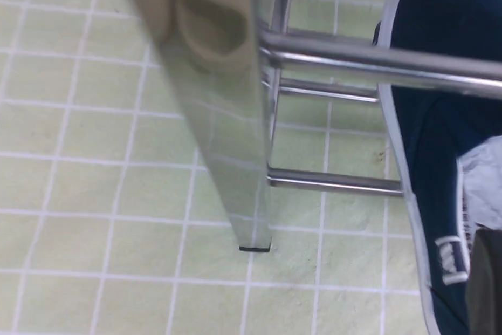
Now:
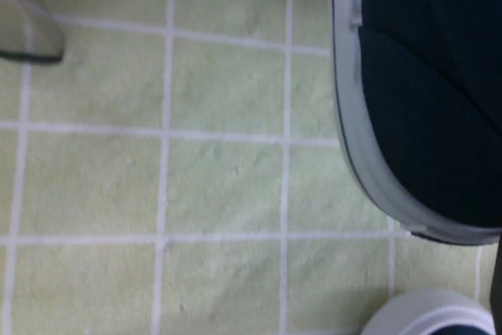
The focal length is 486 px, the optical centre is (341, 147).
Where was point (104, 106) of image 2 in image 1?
[287, 272]
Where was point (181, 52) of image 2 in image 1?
[326, 241]
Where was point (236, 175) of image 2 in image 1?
[354, 313]
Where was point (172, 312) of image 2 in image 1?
out of view
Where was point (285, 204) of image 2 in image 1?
[383, 332]
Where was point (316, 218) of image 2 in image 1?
out of view
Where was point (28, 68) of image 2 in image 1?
[252, 254]
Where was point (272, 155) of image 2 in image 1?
[374, 299]
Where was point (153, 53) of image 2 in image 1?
[312, 242]
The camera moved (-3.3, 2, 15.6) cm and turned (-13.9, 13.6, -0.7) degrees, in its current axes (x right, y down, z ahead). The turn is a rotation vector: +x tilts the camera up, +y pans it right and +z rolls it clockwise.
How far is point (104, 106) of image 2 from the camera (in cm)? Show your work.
Same point in image 1: (287, 272)
Lens distortion: small
Corrected for the turn = (287, 272) rotated by (13.9, -13.6, 0.7) degrees = (167, 153)
Parallax in x = 167 - 104 = 63 px
Pixels from centre = 167 - 341 = -174 px
Depth = (focal length × move right - pixels from centre × move ahead) / parallax = (486 × (-3.3) - (-174) × 15.6) / 63 = (-1603.8 - (-2714.4)) / 63 = 1110.6 / 63 = 17.6 cm
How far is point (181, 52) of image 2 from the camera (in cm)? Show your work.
Same point in image 1: (326, 241)
Lens distortion: small
Corrected for the turn = (326, 241) rotated by (13.9, -13.6, 0.7) degrees = (208, 122)
Parallax in y = 122 - 52 = 70 px
Pixels from centre = 122 - 147 = -25 px
Depth = (focal length × move down - pixels from centre × move ahead) / parallax = (486 × 2 - (-25) × 15.6) / 70 = (972 - (-390)) / 70 = 1362 / 70 = 19.5 cm
